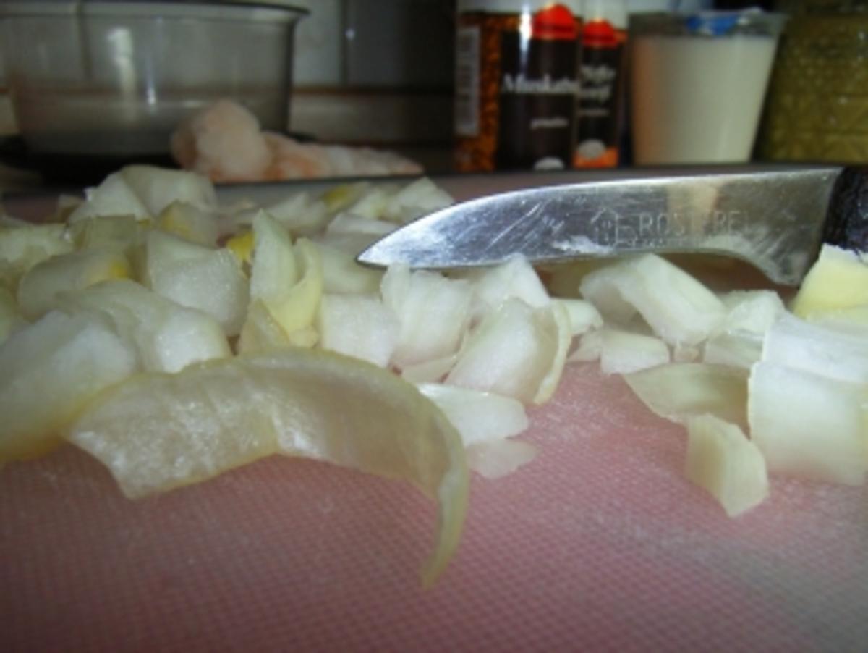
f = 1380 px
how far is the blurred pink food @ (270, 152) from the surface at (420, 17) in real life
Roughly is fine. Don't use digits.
fourteen centimetres
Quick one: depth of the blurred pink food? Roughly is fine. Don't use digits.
forty-three centimetres
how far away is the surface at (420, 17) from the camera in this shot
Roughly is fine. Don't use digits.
fifty-four centimetres
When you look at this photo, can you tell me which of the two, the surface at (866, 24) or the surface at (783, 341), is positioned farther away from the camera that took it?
the surface at (866, 24)
